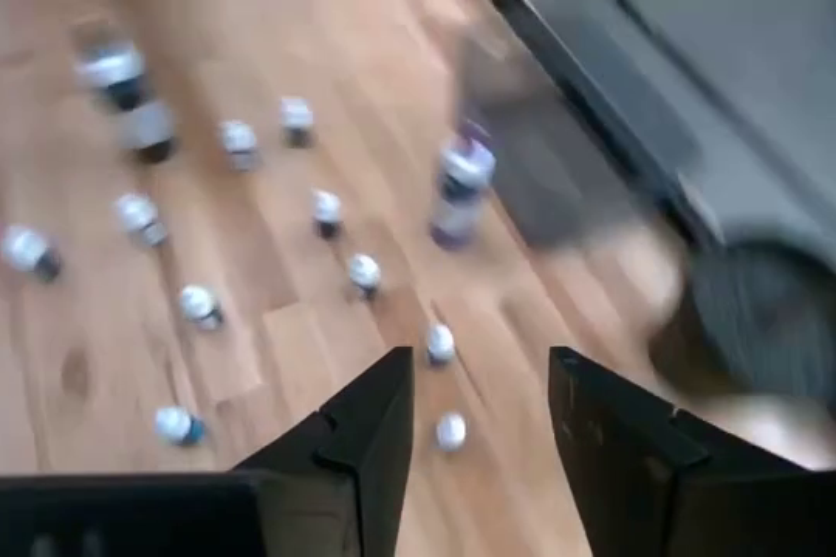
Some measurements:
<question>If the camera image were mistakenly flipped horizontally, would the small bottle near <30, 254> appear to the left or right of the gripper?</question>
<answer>Right</answer>
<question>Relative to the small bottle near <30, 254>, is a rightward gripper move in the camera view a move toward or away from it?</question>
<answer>Away from</answer>
